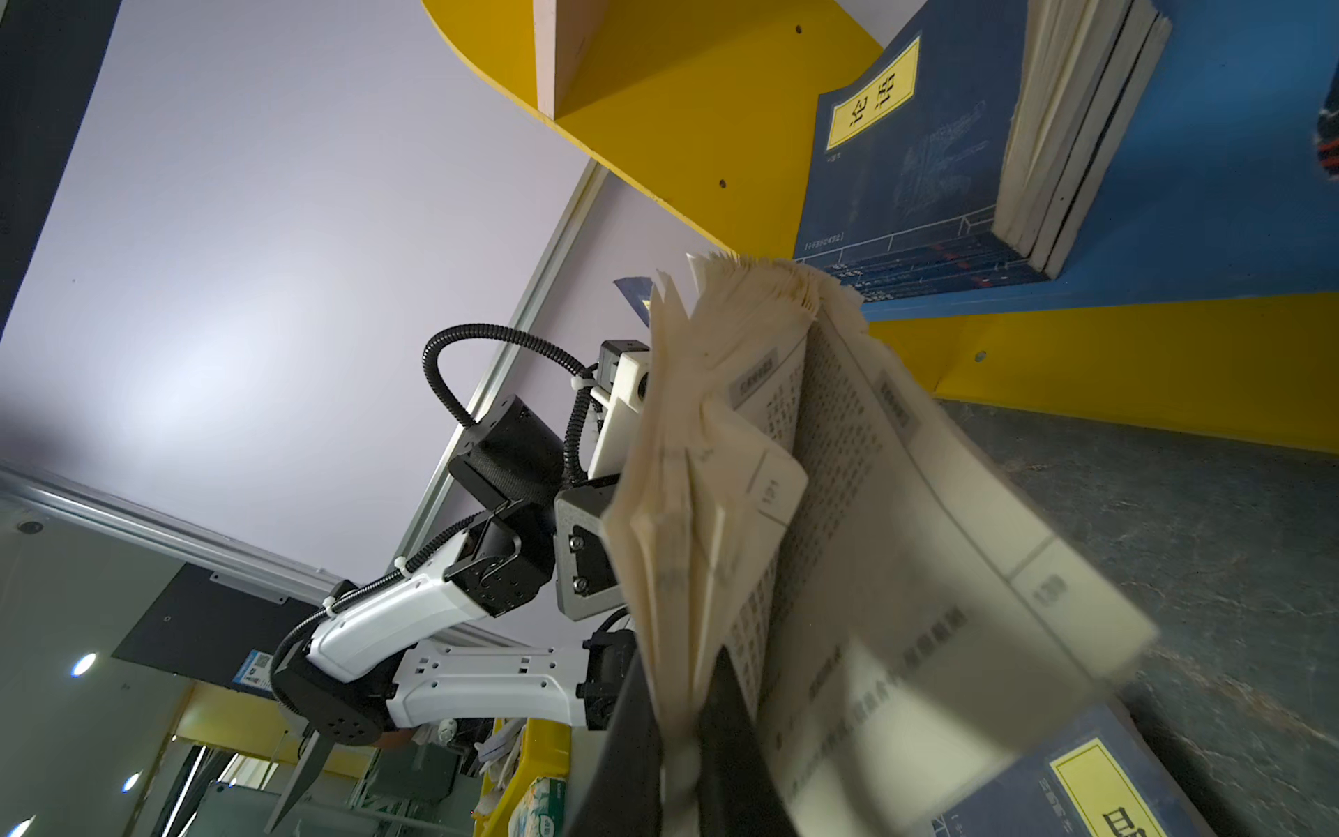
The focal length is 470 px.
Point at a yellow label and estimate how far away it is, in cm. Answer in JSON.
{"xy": [886, 94], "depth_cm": 28.5}
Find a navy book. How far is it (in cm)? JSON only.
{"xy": [913, 129], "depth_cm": 25.6}
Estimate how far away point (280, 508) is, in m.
0.71
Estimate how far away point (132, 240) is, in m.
0.61
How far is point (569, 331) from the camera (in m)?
0.72
